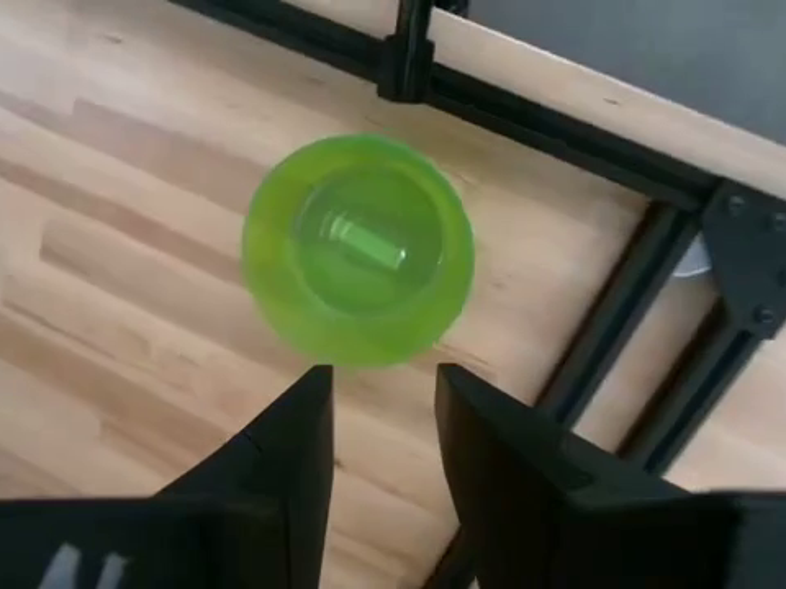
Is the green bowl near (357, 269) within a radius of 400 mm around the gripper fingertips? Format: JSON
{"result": true}
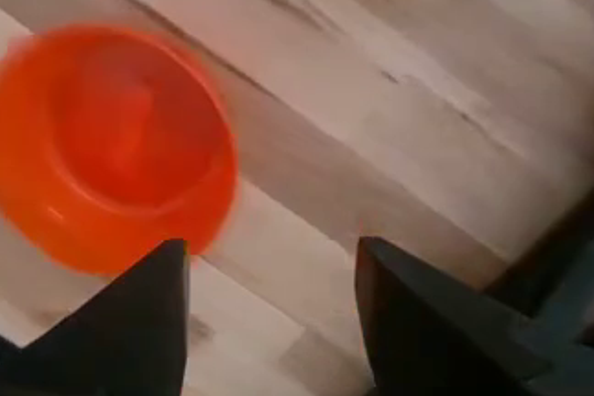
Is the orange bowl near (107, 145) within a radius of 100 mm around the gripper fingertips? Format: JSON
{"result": false}
